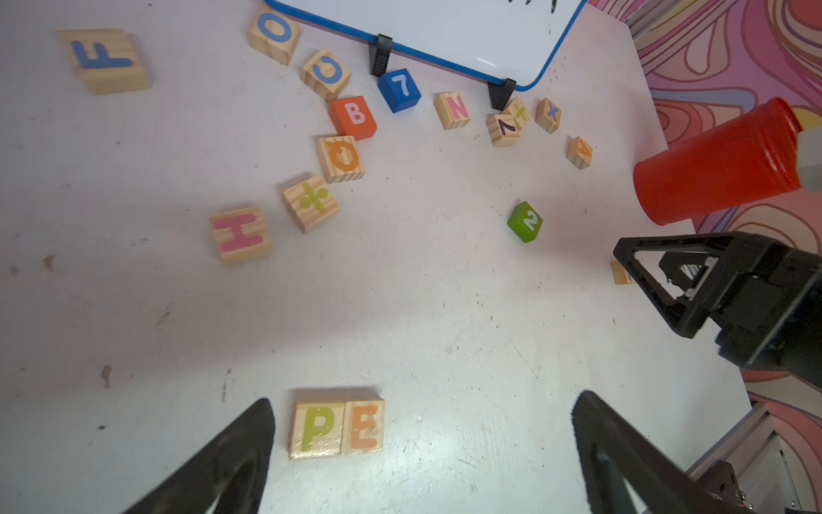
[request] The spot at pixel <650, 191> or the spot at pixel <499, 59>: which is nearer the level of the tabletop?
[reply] the spot at pixel <650, 191>
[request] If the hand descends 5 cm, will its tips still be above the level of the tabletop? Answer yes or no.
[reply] yes
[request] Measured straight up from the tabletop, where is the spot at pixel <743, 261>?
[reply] 15.5 cm
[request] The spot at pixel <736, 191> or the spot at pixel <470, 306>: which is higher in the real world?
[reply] the spot at pixel <736, 191>
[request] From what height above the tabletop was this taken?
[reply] 21.7 cm
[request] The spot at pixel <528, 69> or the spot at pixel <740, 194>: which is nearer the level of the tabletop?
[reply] the spot at pixel <528, 69>
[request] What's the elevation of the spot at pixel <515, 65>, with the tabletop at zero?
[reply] 3.7 cm
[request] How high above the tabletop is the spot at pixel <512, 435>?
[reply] 0.0 cm
